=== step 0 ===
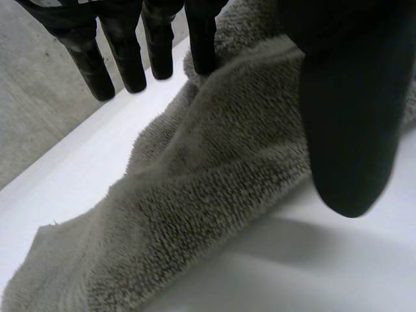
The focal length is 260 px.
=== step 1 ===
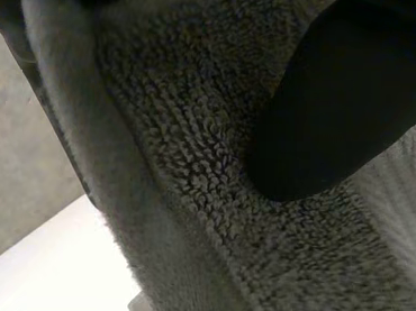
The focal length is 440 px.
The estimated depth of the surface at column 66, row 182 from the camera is 65.5 cm.
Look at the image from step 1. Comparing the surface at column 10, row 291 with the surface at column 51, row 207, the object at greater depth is the surface at column 51, row 207.
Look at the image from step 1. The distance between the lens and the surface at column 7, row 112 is 61.5 cm.
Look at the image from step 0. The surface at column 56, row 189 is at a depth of 37.1 cm.
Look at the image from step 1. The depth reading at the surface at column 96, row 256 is 47.1 cm.
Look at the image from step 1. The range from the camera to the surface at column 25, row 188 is 63.3 cm.
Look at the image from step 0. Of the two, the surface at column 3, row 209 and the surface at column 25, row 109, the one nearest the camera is the surface at column 3, row 209.
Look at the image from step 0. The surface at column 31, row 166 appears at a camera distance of 51.7 cm.
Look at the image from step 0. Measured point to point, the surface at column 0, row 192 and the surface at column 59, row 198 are 23.8 cm apart.
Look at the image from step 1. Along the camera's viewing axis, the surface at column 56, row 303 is 42.6 cm out.
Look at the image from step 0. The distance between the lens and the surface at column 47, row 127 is 54.9 cm.
